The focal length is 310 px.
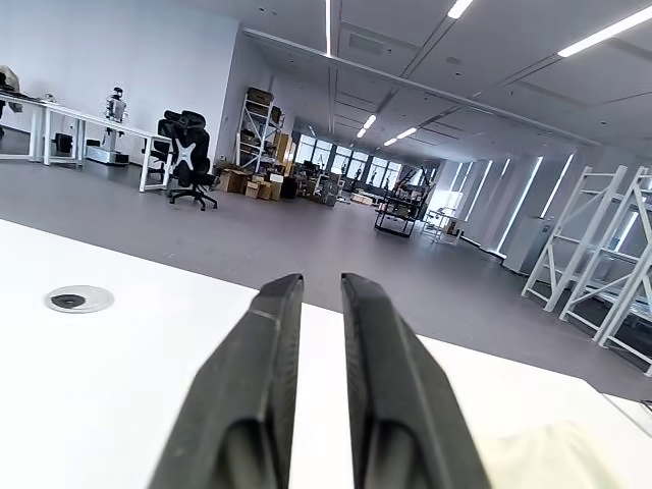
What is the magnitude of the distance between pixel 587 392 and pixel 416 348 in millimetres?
553

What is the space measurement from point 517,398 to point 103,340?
46.0 cm

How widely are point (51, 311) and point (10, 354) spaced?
6.9cm

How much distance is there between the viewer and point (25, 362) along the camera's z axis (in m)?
0.234

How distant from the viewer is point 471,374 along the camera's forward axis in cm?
41.3

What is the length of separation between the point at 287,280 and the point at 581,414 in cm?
48.7

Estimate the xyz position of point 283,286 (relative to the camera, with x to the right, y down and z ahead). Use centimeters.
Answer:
(-1.1, 0.7, 8.2)

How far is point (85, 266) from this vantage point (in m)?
0.390

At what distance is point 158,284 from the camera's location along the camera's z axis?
39.7 cm

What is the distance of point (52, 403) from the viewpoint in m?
0.209

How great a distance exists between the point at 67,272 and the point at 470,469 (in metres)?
0.457

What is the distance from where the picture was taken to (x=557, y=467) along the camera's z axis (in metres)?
0.277

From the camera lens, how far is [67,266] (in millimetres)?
378

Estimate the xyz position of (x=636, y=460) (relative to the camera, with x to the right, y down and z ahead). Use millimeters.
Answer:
(331, 212, 316)

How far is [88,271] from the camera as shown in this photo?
1.246 feet

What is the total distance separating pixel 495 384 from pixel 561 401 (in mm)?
95

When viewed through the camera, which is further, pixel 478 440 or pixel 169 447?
pixel 478 440

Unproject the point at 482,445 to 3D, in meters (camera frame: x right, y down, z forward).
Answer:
(0.142, 0.167, 0.280)

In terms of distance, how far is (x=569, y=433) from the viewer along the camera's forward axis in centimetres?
33.3
